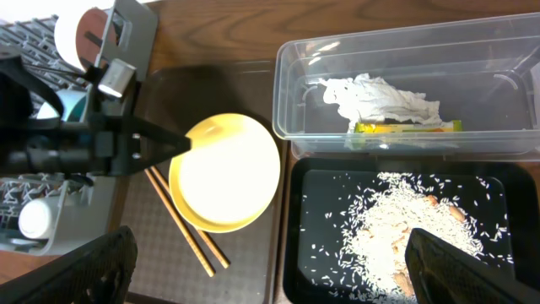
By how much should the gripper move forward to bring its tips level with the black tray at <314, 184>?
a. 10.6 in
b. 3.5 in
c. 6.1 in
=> a. 10.6 in
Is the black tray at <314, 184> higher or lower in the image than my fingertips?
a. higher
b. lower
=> a. higher
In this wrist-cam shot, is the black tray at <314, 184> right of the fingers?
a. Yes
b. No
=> a. Yes
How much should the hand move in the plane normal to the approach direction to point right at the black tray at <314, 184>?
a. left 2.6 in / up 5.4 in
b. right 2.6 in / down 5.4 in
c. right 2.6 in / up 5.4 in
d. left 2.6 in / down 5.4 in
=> b. right 2.6 in / down 5.4 in
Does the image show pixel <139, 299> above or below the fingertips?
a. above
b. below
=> b. below
